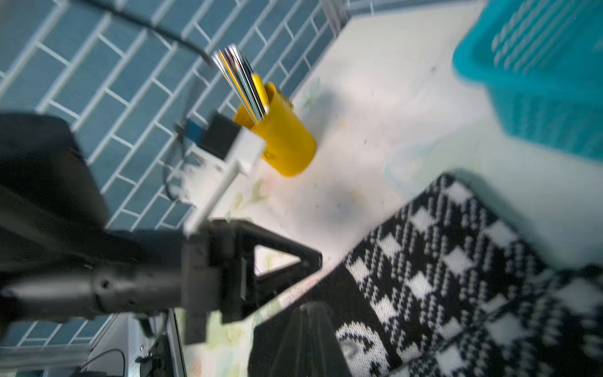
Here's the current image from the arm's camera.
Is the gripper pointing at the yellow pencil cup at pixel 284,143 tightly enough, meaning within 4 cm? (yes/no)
Yes
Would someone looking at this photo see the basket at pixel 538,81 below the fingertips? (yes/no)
No
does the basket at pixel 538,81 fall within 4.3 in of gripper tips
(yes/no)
No
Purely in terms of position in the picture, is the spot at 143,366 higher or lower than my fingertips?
Lower
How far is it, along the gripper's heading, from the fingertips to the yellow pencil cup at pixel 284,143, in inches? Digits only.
10.2
